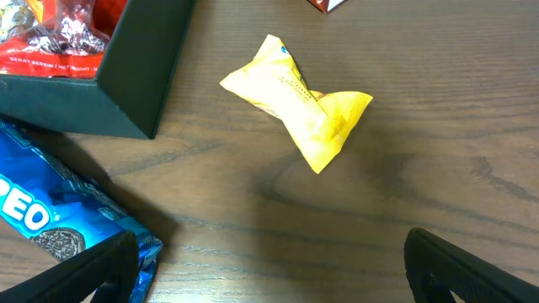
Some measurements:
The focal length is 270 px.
Looking from the bottom of the picture upward, is the yellow wrapper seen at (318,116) seen later than the blue Oreo packet seen at (53,203)? Answer: yes
To make space for a caption beside the yellow wrapper, away from the blue Oreo packet seen at (53,203), should the image be padded on the left or right edge? Answer: right
After mirroring the image horizontally, which of the two has the larger x coordinate, the yellow wrapper or the blue Oreo packet seen at (53,203)? Answer: the blue Oreo packet
In a coordinate system for this image where y increases upward, would the blue Oreo packet seen at (53,203) get a higher y value than the yellow wrapper? Answer: no
